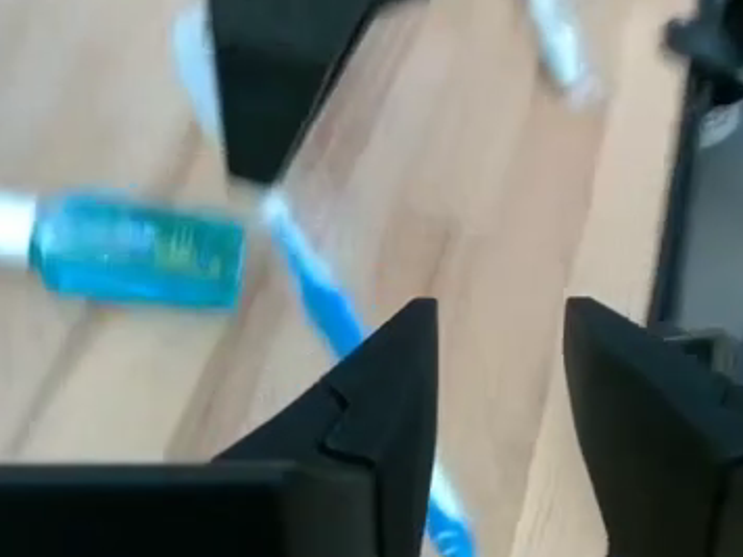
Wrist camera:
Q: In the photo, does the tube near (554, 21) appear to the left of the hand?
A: No.
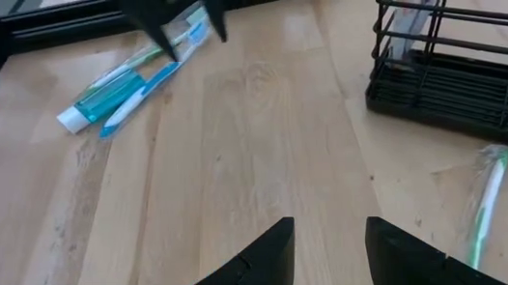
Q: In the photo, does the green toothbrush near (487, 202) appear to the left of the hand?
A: No.
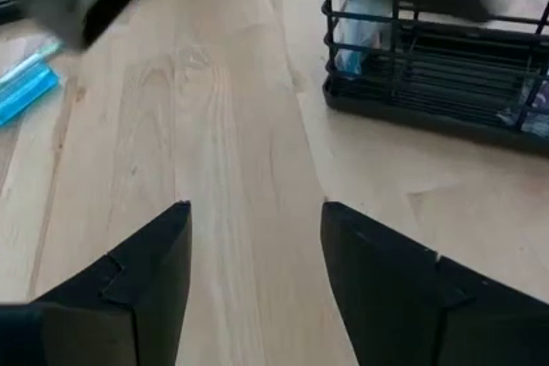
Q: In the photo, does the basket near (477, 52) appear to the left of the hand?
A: No.
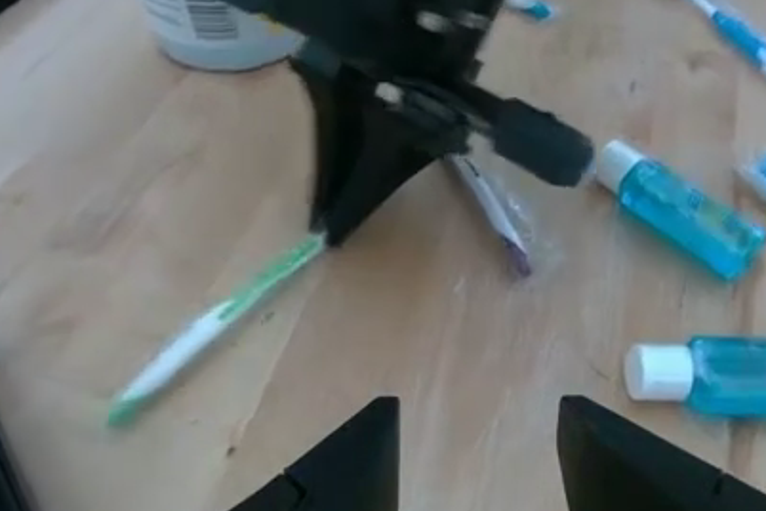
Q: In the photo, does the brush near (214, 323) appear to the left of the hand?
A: Yes.
